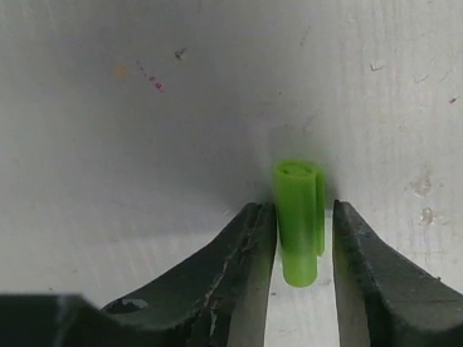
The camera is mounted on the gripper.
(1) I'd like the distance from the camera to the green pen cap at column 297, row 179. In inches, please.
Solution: 5.5 inches
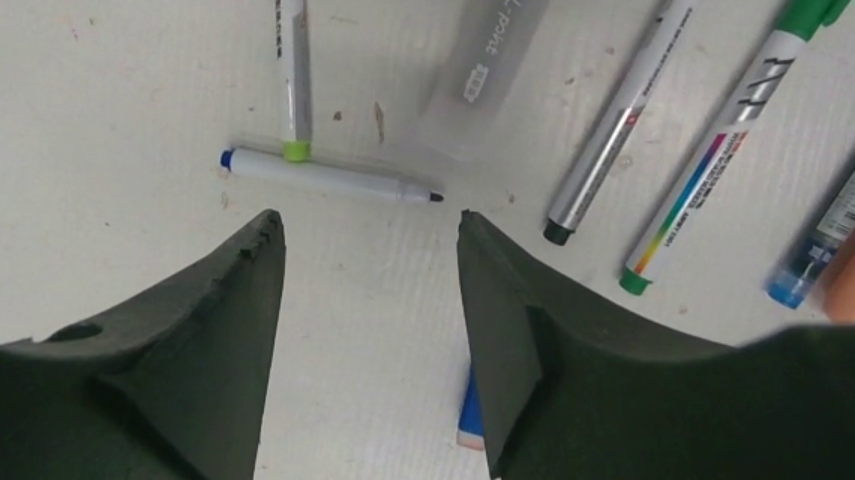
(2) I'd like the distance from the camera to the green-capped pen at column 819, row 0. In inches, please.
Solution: 7.0 inches
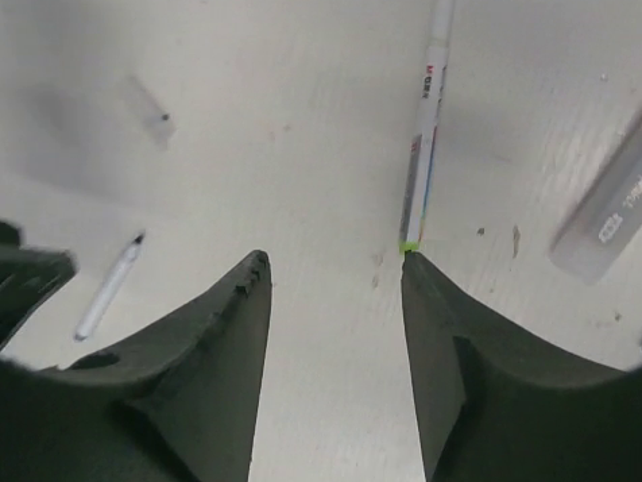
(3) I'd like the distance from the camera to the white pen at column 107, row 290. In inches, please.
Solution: 12.9 inches
